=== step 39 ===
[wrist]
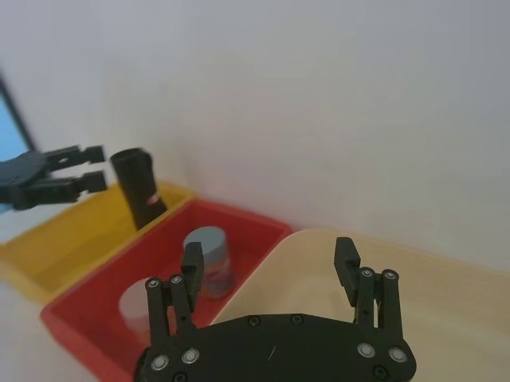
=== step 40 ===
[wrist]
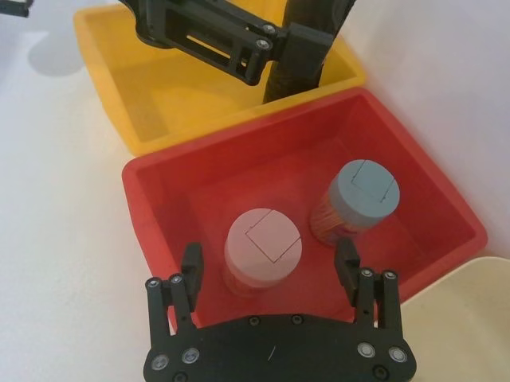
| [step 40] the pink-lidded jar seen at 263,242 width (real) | 4.8 cm. |
